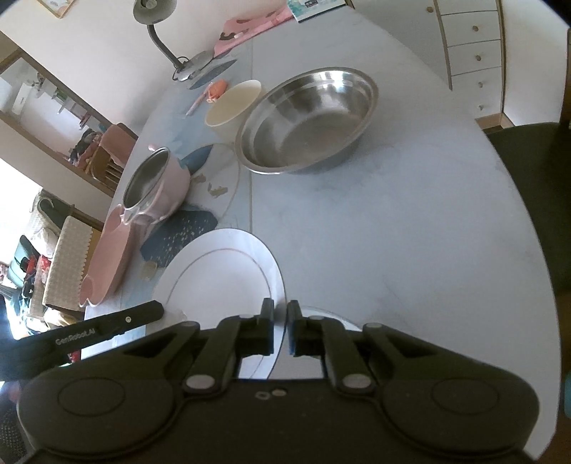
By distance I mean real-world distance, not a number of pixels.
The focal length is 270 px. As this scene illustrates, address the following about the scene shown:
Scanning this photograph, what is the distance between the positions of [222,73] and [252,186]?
0.526 metres

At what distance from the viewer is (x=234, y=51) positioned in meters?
0.712

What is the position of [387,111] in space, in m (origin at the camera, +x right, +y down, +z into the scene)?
(0.140, -0.173, 0.300)

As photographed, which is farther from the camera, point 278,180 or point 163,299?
point 278,180

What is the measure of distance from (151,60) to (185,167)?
98.9 centimetres

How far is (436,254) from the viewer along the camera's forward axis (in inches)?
8.19

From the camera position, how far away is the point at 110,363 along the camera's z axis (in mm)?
56

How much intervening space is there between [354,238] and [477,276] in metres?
0.126

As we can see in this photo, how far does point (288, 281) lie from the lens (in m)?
0.273

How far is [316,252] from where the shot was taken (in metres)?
0.271

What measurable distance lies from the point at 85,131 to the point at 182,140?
401.8cm

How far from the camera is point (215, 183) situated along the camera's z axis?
1.339ft

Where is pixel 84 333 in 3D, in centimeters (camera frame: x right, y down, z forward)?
(-13.9, 6.4, 14.3)

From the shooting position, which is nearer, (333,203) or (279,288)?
(279,288)

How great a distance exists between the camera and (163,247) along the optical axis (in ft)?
1.345

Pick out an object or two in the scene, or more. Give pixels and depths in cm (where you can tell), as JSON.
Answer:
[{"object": "pink eared plate", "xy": [106, 261], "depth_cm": 49.2}, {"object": "cream bowl", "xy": [231, 107], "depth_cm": 42.5}, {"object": "desk lamp", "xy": [156, 39], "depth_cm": 69.1}, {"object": "wide steel bowl", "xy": [307, 121], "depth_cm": 35.7}, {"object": "steel liner", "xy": [153, 186]}]

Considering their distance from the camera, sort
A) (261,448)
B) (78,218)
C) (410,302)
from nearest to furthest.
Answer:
1. (261,448)
2. (410,302)
3. (78,218)

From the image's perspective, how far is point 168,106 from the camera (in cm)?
76.0
